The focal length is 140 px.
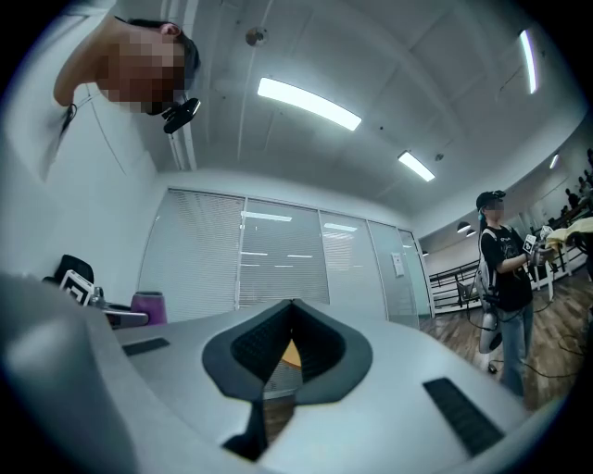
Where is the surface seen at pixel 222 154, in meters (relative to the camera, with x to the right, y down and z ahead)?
(-1.196, -1.316, 1.992)

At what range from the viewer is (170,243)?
1265 mm

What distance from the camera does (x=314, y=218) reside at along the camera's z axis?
83.83 inches

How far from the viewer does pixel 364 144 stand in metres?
2.389

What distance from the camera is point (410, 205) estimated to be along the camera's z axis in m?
3.449

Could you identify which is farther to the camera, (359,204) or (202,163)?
(359,204)

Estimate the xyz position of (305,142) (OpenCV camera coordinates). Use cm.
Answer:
(19.8, -173.6, 238.1)

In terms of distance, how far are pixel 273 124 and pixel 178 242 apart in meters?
2.330

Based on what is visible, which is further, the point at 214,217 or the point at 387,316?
the point at 387,316

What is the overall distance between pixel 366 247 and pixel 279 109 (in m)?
2.780

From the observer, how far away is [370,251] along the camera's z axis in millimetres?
2302

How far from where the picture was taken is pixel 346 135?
7.403 feet

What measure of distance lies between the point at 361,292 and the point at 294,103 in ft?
8.521

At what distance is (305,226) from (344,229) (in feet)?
2.387

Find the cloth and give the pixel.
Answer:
(149, 306)

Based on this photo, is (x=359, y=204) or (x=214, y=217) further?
(x=359, y=204)

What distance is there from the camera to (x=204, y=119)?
157.7cm

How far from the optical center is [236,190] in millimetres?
1835
